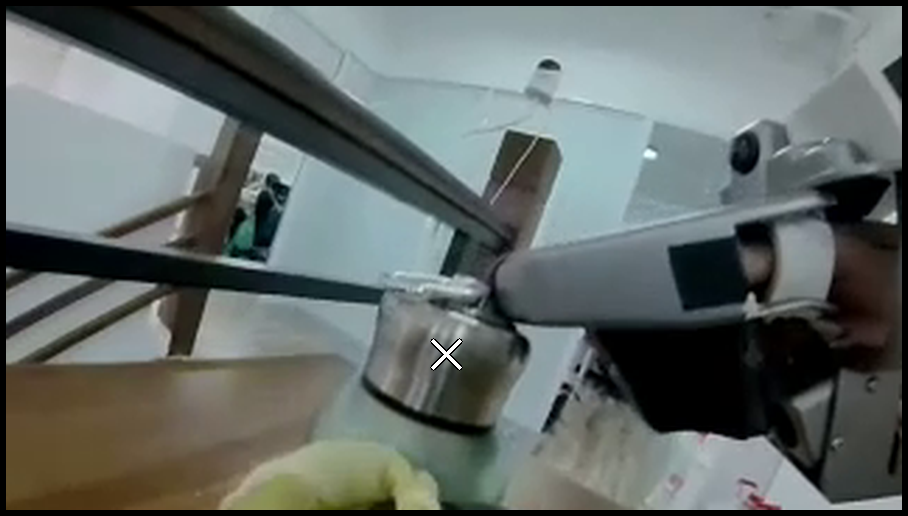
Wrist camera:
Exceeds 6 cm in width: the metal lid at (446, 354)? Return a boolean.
false
